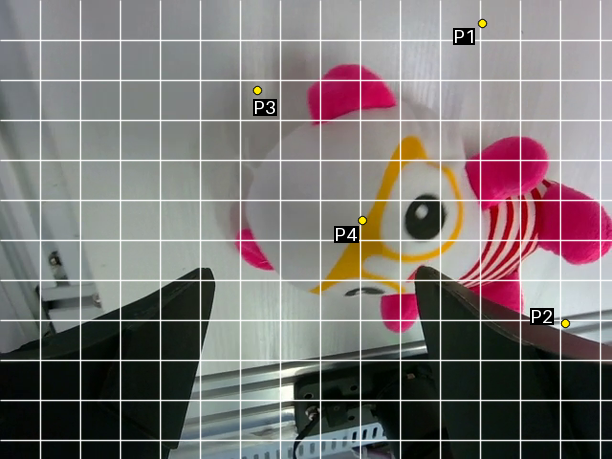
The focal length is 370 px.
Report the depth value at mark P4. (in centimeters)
16.0 cm
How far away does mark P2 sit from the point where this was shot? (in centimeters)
36.1 cm
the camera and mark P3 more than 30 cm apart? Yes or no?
no
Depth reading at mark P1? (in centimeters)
21.2 cm
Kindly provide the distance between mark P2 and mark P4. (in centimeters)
31.8 cm
